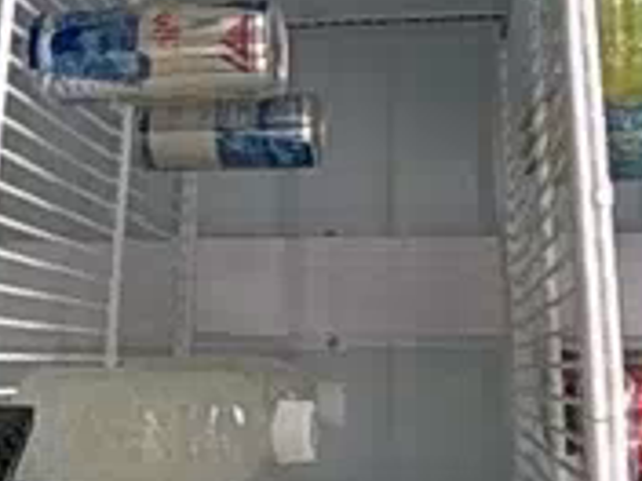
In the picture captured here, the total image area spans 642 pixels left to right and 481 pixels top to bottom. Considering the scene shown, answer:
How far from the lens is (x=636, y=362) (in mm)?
359

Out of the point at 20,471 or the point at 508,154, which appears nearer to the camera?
the point at 20,471

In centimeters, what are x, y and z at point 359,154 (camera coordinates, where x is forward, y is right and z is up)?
(72.0, 3.4, 7.9)

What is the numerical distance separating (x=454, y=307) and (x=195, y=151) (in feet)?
0.85

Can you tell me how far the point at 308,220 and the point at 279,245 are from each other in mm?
39

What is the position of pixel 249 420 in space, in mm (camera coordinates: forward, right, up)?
(405, -36, -90)

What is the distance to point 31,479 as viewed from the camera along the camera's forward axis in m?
0.42

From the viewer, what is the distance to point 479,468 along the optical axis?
0.66 m

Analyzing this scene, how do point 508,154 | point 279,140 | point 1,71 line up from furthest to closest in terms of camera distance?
point 508,154
point 279,140
point 1,71

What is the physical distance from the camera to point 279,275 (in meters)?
0.69

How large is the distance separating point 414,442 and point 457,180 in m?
0.23

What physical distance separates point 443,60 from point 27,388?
0.47 metres

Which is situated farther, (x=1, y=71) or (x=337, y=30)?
(x=337, y=30)

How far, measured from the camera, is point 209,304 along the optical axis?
69.8 cm

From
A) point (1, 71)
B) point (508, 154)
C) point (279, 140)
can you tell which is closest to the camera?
point (1, 71)

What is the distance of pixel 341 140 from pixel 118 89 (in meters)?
0.33

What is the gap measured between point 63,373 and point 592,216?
0.28 m

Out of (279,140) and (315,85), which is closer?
(279,140)

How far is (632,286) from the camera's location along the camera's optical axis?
0.65 m

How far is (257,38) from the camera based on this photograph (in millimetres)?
393

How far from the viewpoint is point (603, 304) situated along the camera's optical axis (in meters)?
0.32

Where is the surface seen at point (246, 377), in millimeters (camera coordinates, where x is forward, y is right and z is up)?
(421, -39, -71)

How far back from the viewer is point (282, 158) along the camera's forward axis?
0.55 metres
